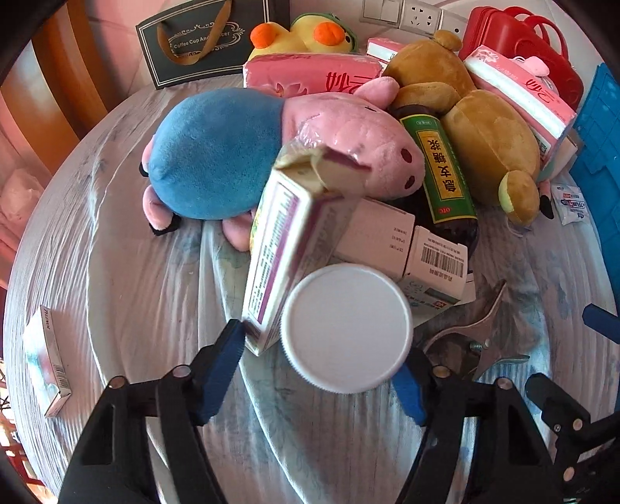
Okay, point (457, 238) versus point (472, 189): which one's closer to the camera? point (457, 238)
Okay, point (146, 319) versus point (370, 332): which one's closer to the camera? point (370, 332)
Okay, point (486, 307) versus point (228, 340): which one's closer to the camera? point (228, 340)
How far off is point (193, 319) from whoever took this picture? Report lengths in centimetres. Digits only. 14.3
Based on this photo, what's the distance between point (193, 319) and point (370, 332)? Report lengths in centimetres. Digits only. 12.2
